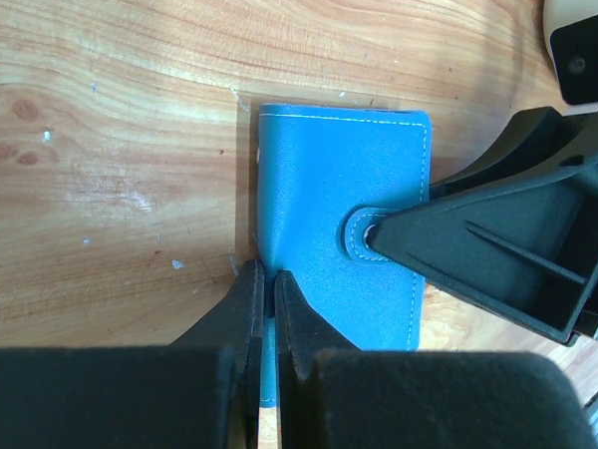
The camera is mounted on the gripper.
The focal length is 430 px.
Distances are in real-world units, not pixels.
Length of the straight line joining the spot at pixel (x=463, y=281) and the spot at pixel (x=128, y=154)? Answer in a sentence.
They're about 125 millimetres apart.

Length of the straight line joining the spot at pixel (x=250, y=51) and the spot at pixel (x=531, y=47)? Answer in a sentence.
They're about 204 millimetres apart.

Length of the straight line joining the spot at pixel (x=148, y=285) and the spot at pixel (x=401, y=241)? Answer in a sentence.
They're about 86 millimetres apart.

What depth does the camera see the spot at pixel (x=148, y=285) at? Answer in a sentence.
I'd say 126 millimetres.

